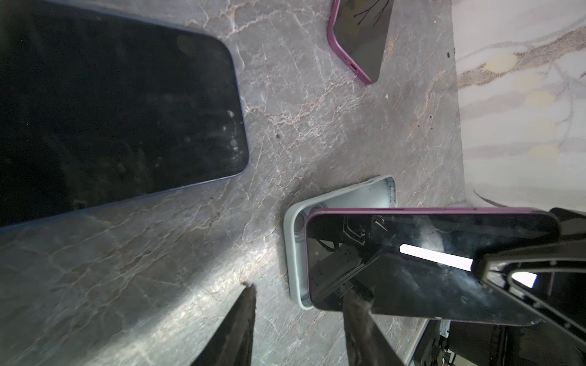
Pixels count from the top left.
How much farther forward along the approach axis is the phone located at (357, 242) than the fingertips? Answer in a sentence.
Along where the gripper points, the separation between its tips and the phone located at (357, 242) is 40 millimetres.

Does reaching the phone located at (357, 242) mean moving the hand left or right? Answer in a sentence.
Aligning the TCP with the phone located at (357, 242) requires a shift to the right.

